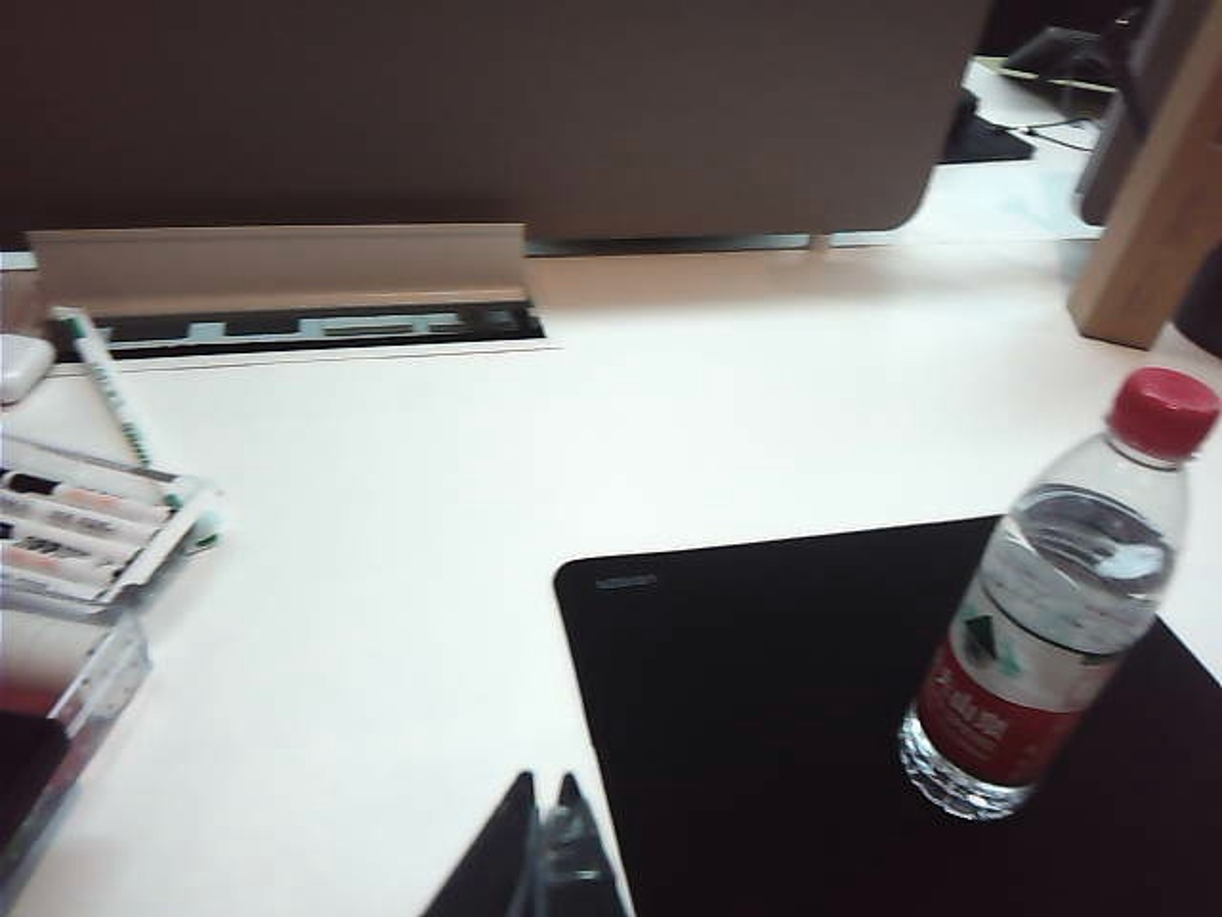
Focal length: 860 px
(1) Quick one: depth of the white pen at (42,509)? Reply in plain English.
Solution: The estimated depth of the white pen at (42,509) from the camera is 47.3 cm.
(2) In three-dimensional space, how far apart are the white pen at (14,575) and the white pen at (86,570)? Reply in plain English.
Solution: The distance from the white pen at (14,575) to the white pen at (86,570) is 3.2 cm.
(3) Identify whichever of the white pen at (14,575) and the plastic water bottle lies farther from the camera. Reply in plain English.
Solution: In this photo, of the white pen at (14,575) and the plastic water bottle, the more distant one is the white pen.
